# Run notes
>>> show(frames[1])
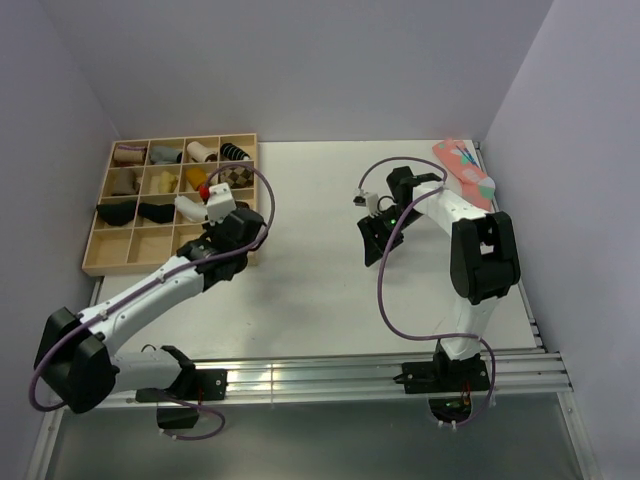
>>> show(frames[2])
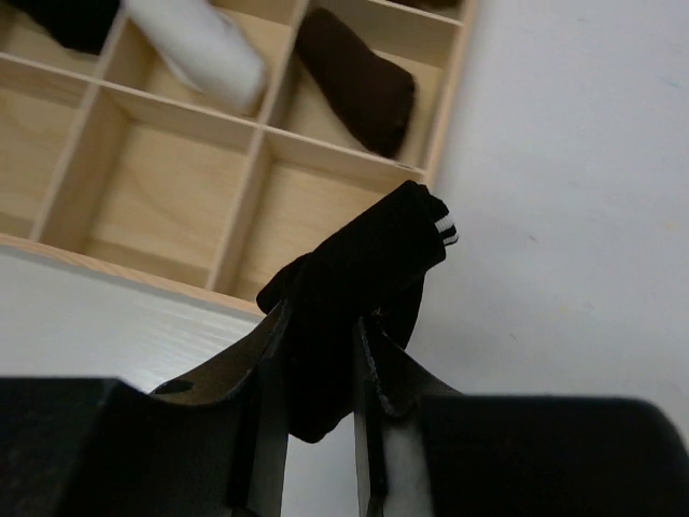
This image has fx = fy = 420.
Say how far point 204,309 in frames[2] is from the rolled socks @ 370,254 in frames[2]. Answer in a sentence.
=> They're about 19.4 cm apart.
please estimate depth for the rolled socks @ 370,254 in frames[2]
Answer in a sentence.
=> I'd say 13.3 cm.
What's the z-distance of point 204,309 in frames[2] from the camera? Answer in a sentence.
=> It's about 29.2 cm away.
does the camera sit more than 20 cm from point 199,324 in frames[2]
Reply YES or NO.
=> YES
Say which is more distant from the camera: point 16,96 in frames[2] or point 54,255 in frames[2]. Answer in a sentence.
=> Point 16,96 in frames[2] sits farther back.
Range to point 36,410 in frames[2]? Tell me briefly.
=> 3.2 cm from the camera.
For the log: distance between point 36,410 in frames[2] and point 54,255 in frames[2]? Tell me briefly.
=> 25.7 cm
